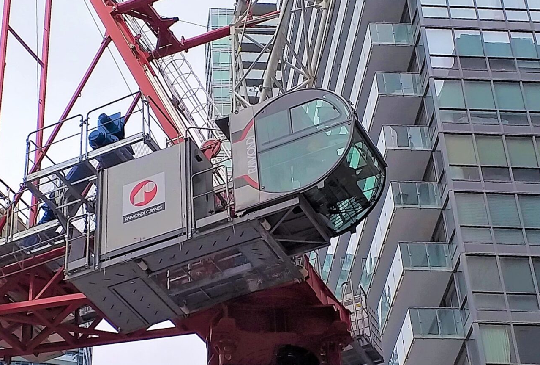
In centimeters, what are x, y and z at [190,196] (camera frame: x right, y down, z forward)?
(-178, 31, 2541)

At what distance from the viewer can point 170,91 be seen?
3508cm

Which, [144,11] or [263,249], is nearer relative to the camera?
[263,249]

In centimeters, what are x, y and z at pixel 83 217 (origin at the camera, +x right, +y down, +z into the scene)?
(-459, 87, 2764)

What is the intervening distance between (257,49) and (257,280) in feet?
130

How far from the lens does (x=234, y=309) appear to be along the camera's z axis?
95.4ft

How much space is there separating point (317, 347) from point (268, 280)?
4360 millimetres

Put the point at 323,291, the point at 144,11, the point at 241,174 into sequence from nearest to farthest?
the point at 241,174 → the point at 323,291 → the point at 144,11

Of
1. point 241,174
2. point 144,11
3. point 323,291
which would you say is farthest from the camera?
point 144,11

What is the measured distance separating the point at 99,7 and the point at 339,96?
14016 millimetres

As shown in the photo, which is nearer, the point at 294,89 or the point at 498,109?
the point at 294,89

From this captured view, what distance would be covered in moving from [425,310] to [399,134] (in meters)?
6.93

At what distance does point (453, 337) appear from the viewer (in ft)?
123

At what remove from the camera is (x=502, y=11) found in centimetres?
4409

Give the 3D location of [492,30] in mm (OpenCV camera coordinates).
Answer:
(8477, -5807, 43583)

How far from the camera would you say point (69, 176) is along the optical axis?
28294mm

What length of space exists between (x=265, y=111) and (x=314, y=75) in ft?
27.8

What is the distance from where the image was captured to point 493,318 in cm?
3671

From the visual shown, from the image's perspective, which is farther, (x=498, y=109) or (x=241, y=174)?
(x=498, y=109)

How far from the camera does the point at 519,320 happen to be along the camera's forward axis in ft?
120

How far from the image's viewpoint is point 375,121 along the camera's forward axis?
43.6 meters

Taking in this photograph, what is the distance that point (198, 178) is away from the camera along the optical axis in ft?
85.3

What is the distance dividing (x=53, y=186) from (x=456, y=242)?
50.6ft
